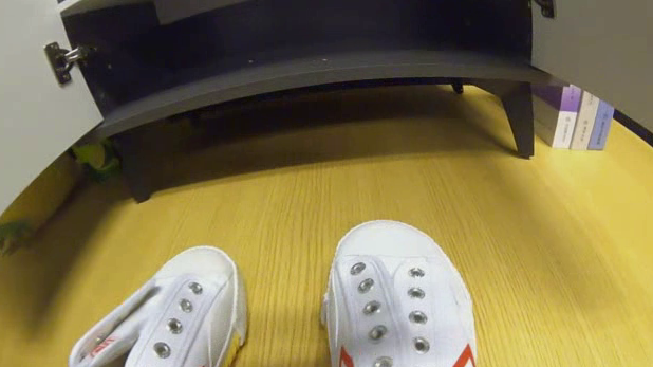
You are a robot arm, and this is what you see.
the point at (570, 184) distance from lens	304 millimeters
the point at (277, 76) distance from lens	290 millimeters
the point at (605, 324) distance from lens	161 millimeters
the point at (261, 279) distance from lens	250 millimeters
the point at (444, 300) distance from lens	159 millimeters
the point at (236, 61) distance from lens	419 millimeters
